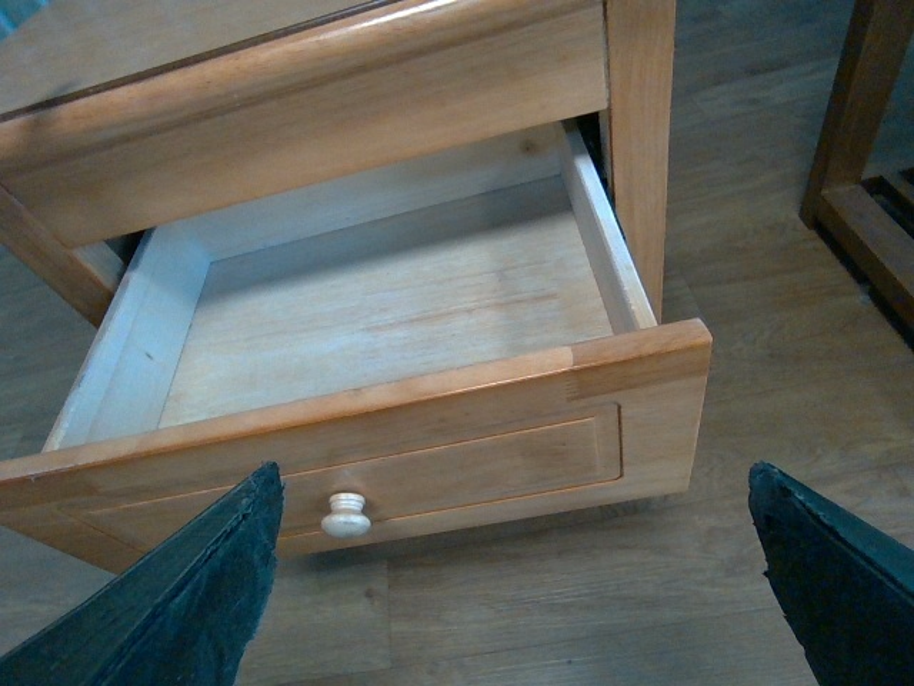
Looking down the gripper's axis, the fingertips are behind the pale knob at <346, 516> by 12.6 cm.
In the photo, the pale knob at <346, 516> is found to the left of the gripper.
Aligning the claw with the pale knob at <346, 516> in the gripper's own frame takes 6.4 cm left and 14.3 cm down.
